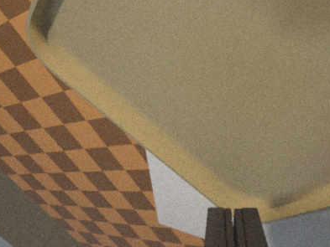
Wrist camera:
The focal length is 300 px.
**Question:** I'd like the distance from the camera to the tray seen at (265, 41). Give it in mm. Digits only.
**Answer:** 149

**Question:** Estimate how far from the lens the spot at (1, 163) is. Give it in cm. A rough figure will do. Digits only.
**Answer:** 41

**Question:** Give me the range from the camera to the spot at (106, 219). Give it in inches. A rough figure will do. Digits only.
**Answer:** 16

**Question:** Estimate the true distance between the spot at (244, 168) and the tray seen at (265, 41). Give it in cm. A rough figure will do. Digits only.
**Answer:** 11

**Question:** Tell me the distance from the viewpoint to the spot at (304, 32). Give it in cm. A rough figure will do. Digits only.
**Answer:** 14

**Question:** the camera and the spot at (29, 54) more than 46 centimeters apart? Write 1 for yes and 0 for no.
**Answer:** 0

